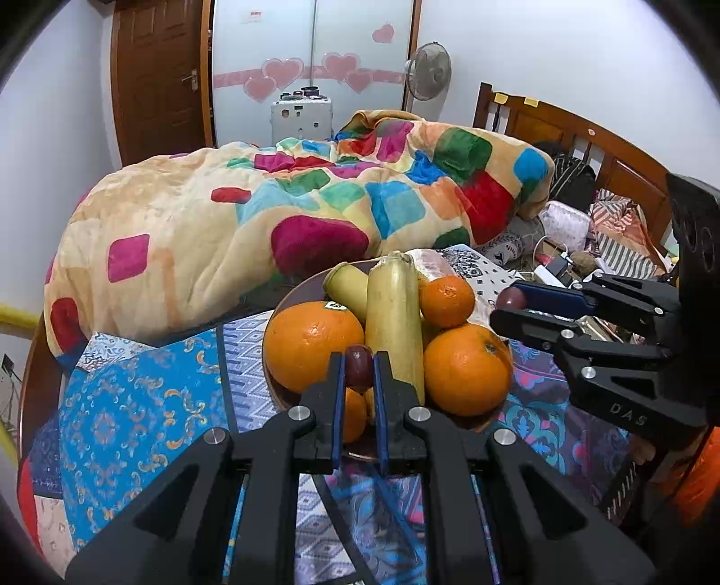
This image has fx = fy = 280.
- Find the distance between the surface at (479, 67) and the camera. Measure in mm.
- The surface at (479, 67) sits about 1161mm away.
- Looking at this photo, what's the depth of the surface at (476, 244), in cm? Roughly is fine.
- Close to 56cm.
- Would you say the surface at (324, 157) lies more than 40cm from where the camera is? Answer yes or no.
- yes
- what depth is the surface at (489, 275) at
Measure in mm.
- The camera is 289mm from the surface at (489, 275).
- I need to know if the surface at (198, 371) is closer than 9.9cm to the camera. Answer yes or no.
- no
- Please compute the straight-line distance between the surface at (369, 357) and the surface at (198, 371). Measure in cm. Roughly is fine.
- It's about 16cm.
